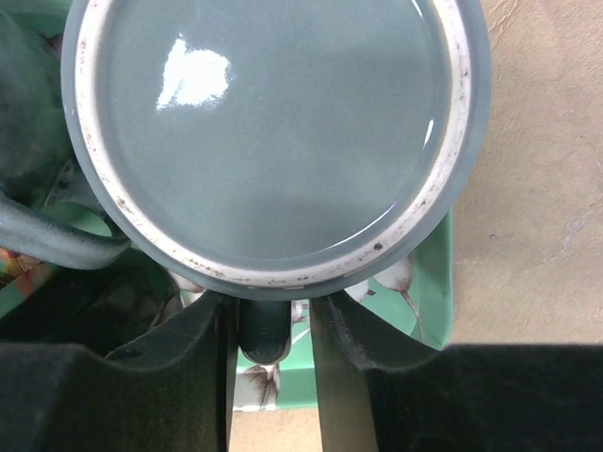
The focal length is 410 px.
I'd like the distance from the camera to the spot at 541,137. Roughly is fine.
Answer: Approximately 18 centimetres
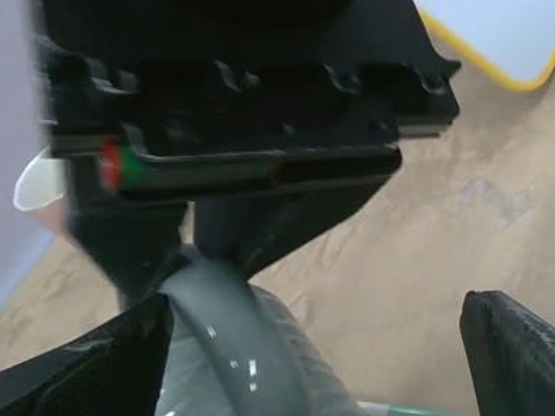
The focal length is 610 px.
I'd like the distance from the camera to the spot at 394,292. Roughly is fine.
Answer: Approximately 39 centimetres
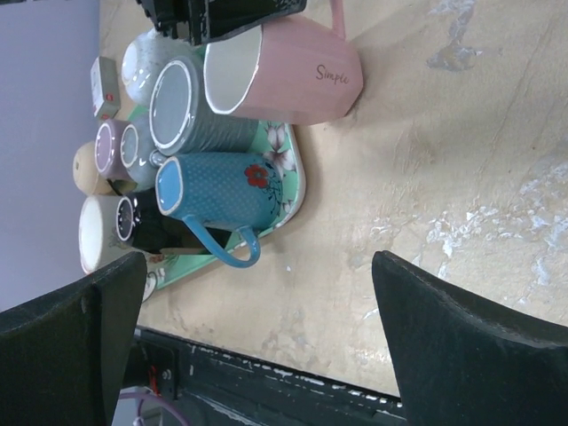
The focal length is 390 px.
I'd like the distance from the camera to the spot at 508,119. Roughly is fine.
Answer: Approximately 25 centimetres
